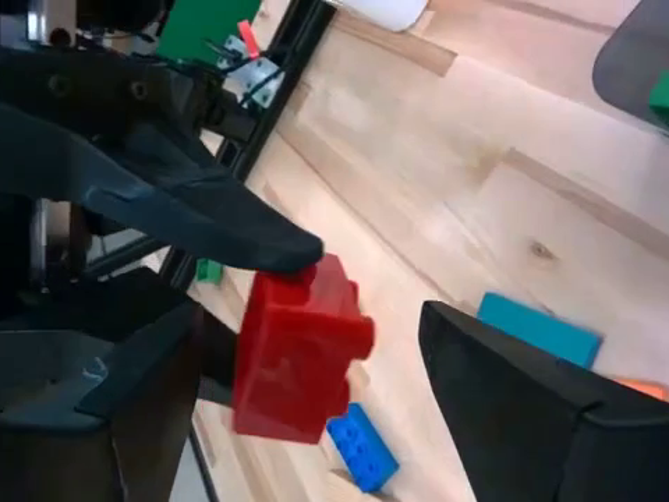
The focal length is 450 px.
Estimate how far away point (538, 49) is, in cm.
33.1
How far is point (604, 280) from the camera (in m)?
0.27
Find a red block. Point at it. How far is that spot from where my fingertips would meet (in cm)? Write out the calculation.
Where the fingertips would meet: at (324, 327), depth ≈ 10.9 cm
Red block: at (296, 350), depth ≈ 8.3 cm
Forward = object depth - fingertip depth = 8.3 - 10.9 = -2.6 cm
Right of the fingertips ≈ -0.8 cm
Down from the fingertips ≈ 0.0 cm
Total distance = √(forward² + right² + down²) = √((-2.6)² + (-0.8)² + 0.0²) = 2.7 cm
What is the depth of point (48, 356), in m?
0.12
